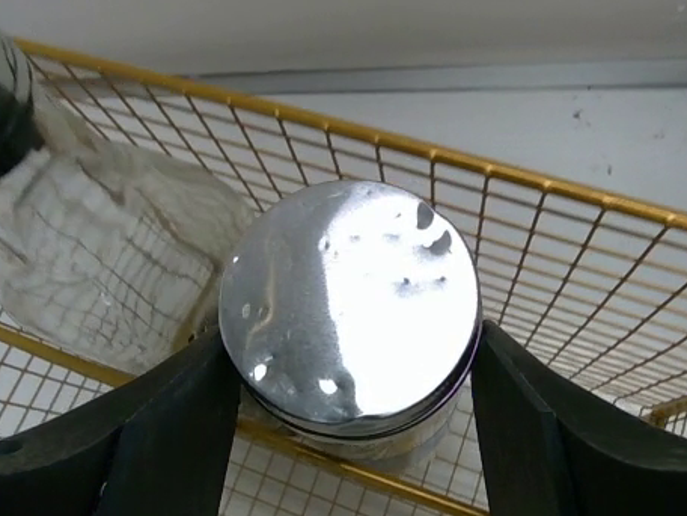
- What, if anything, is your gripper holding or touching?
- My gripper's dark fingers are on either side of a round container with a shiny silver lid, and seem to be gripping it.
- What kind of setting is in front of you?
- I'm looking down at a gold-coloured wire basket on a white surface.
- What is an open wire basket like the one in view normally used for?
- Storing and organising items
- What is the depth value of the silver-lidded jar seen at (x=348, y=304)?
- 12.1cm
